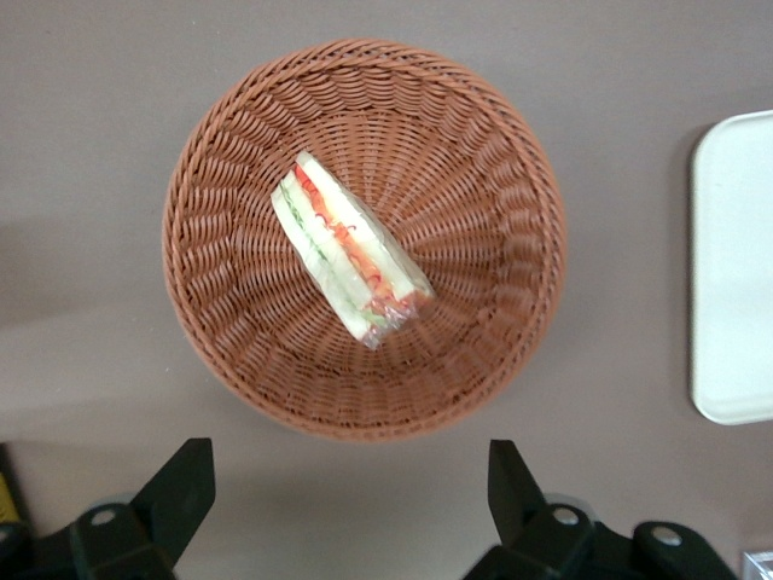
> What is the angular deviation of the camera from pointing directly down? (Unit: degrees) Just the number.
13
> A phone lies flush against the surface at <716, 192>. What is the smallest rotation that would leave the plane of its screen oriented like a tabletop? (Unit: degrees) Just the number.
2
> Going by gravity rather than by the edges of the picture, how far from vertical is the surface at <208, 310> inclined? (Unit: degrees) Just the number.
31
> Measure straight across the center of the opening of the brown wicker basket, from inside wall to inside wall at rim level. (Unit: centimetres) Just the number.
27
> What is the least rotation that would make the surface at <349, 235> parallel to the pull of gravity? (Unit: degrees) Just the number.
47
